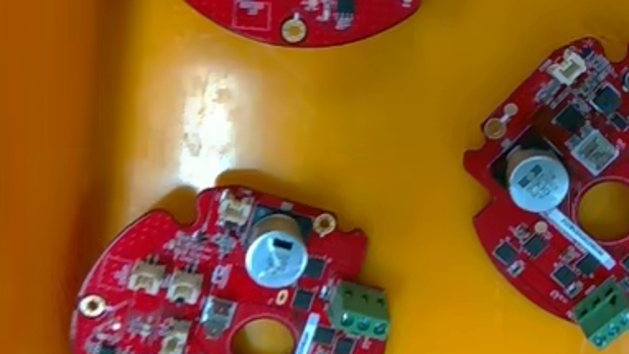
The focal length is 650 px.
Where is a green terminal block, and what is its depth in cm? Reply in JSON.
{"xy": [608, 310], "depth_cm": 18.7}
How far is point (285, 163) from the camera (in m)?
0.191
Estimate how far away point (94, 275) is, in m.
0.181
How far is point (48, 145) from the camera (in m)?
0.168
